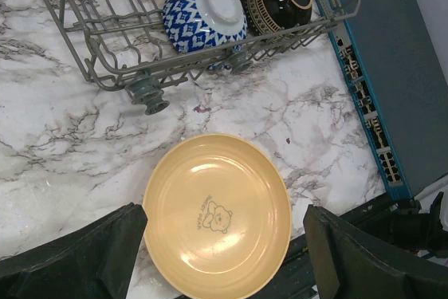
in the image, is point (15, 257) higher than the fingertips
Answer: nope
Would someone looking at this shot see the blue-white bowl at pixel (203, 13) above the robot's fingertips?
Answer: yep
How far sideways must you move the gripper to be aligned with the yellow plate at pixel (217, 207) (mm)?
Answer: left by 18
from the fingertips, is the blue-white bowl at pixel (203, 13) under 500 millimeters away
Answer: yep
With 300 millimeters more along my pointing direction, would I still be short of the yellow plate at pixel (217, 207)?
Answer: nope
